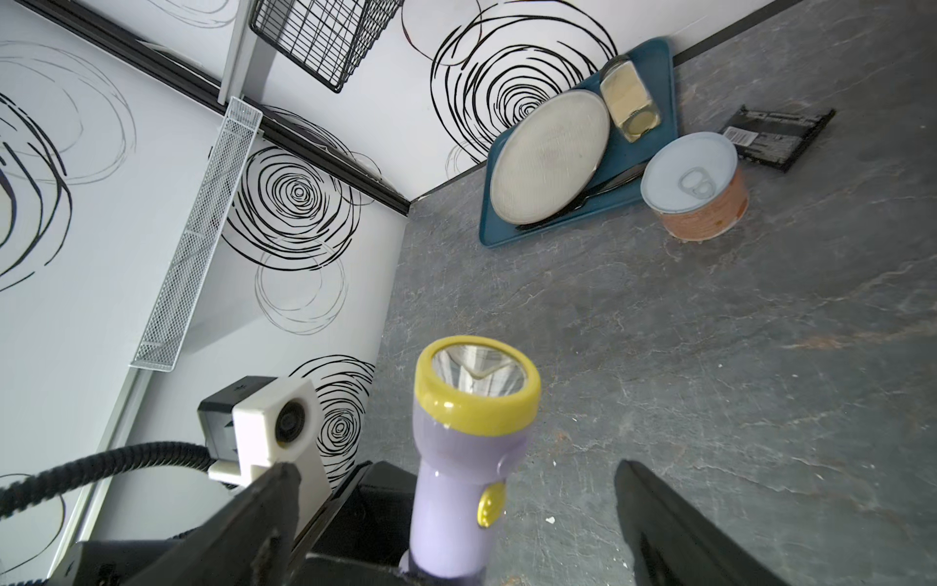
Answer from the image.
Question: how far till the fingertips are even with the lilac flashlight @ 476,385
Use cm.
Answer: 2.7 cm

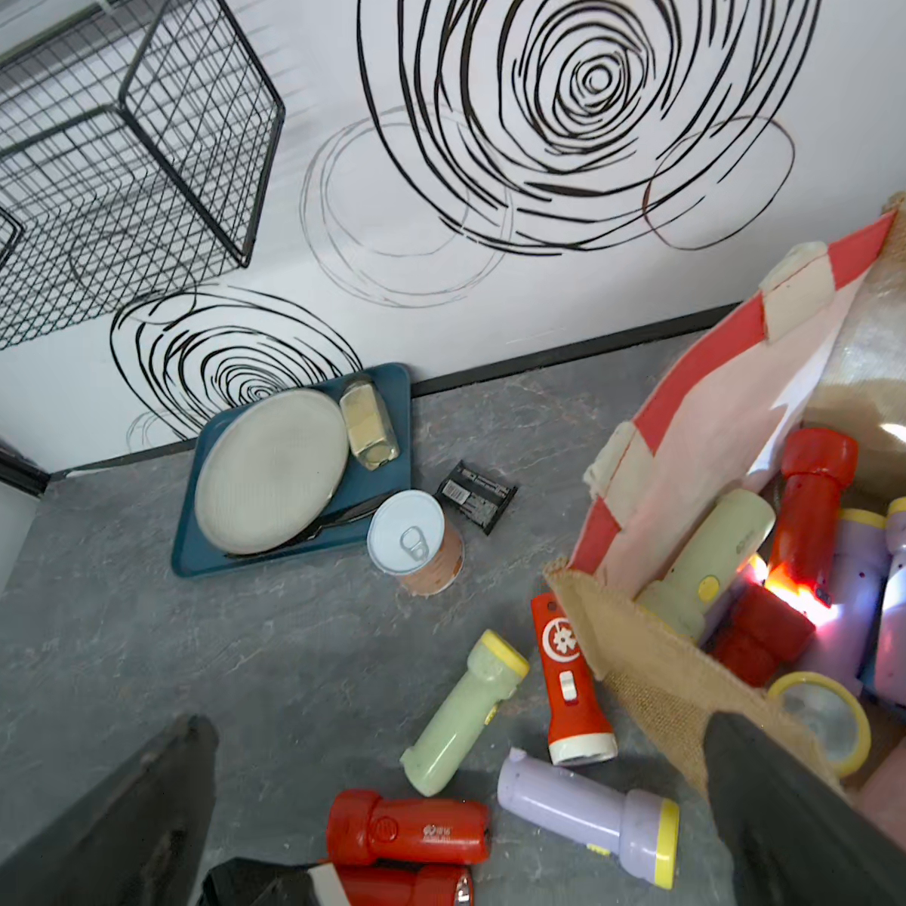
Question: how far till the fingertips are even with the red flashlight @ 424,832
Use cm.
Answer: 14.8 cm

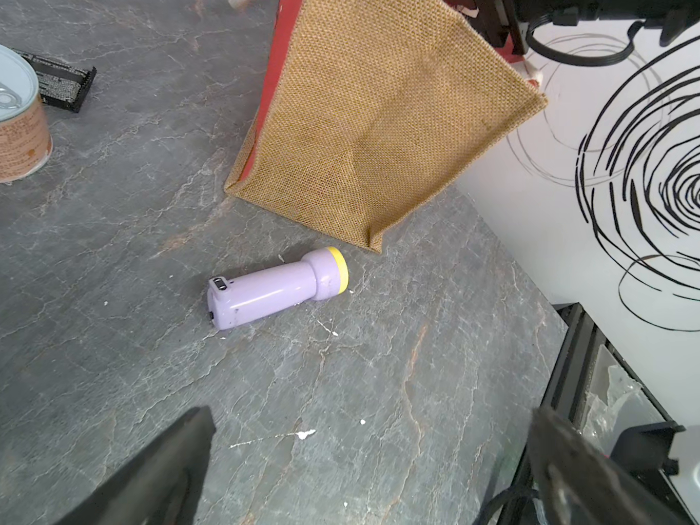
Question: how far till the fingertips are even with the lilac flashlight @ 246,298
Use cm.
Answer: 16.2 cm

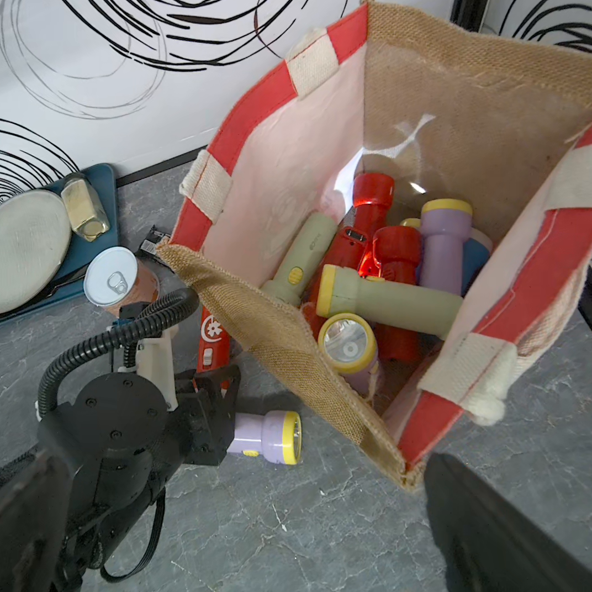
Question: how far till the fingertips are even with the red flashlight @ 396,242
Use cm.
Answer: 27.5 cm

